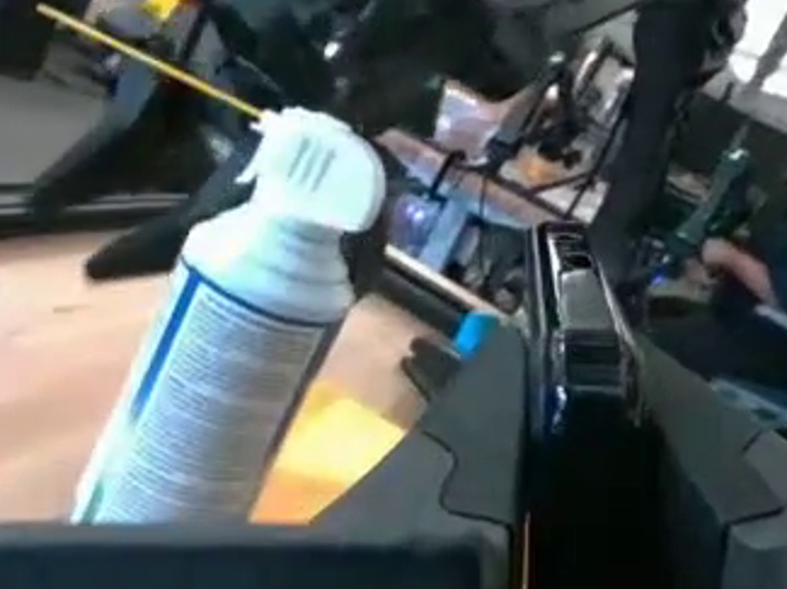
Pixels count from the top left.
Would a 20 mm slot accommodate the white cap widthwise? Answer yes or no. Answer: no
